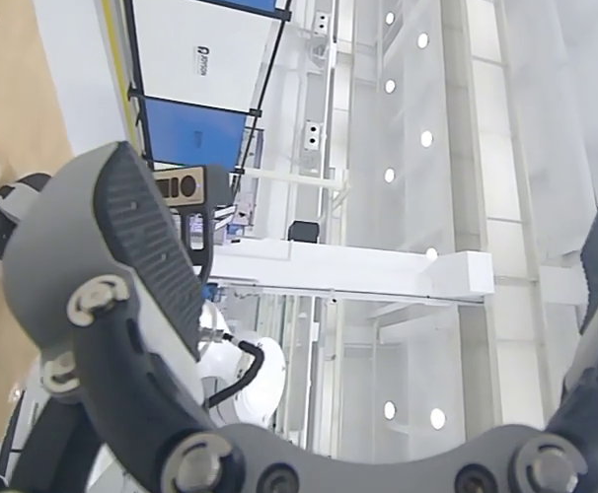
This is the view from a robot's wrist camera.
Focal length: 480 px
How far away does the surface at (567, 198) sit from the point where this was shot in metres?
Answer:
Maybe 8.01 m.
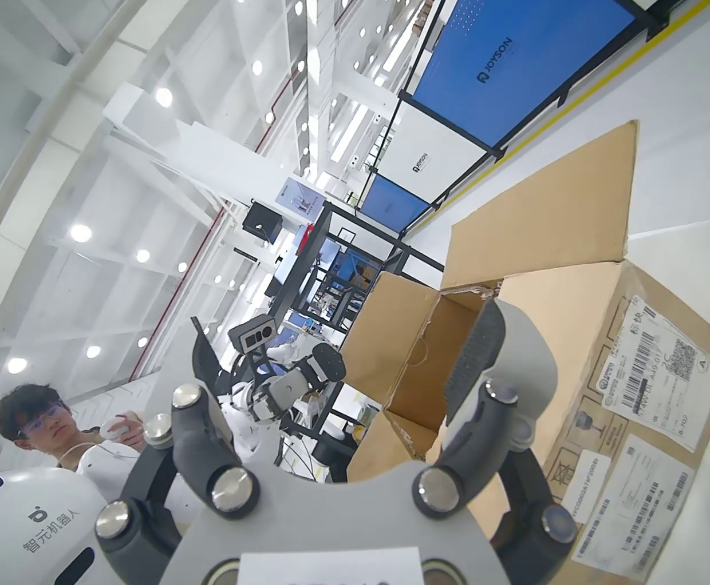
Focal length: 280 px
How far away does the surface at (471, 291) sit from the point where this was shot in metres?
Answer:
Maybe 0.40 m.
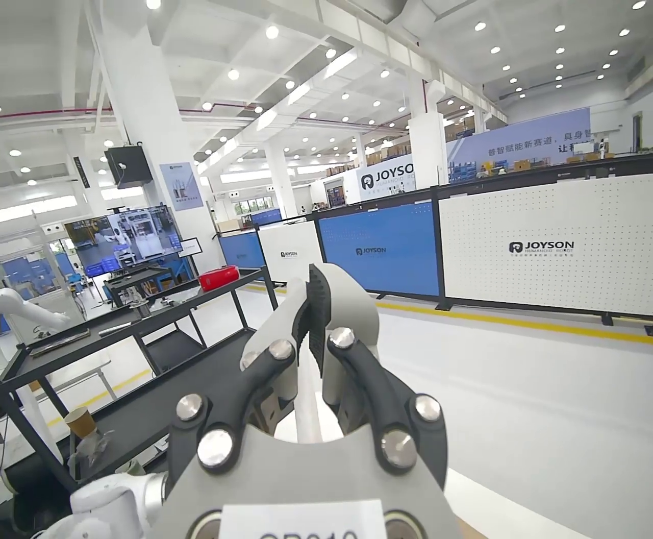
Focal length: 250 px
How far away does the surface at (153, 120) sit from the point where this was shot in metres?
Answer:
Maybe 3.27 m.
